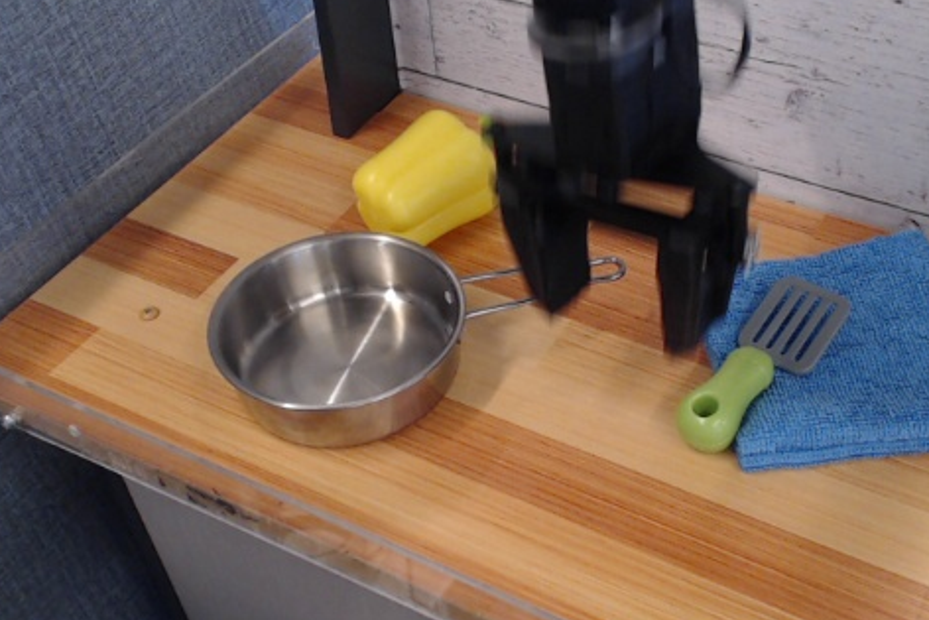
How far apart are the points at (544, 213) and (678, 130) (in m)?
0.05
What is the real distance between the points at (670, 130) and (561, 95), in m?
0.04
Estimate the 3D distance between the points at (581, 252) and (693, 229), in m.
0.07
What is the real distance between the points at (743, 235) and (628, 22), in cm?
7.3
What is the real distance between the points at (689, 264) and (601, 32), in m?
0.07
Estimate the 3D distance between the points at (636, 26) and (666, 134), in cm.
4.5
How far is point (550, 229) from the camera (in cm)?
40.9
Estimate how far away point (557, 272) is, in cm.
42.1
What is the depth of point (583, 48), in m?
0.34
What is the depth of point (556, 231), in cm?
41.6
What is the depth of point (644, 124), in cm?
36.3
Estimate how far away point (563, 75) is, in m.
0.35
